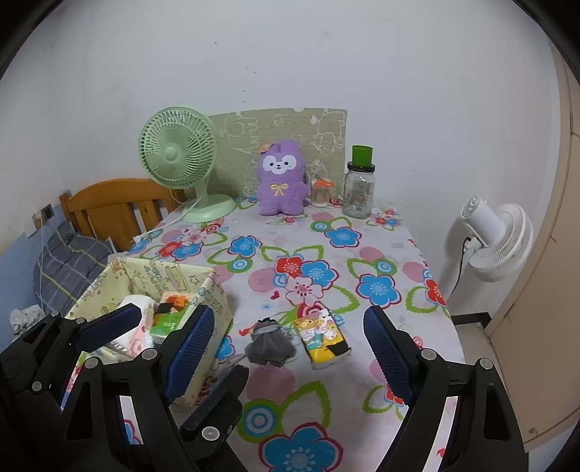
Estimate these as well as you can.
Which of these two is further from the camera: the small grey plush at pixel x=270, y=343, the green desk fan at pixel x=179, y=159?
I think the green desk fan.
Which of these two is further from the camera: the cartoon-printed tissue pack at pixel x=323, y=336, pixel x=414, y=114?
I think pixel x=414, y=114.
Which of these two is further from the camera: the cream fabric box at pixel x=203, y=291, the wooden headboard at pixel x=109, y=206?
I think the wooden headboard.
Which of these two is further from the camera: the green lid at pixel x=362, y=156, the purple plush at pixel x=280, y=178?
I think the purple plush.
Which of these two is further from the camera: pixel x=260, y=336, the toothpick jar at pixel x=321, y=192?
I think the toothpick jar at pixel x=321, y=192.
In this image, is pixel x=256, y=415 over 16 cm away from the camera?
Yes
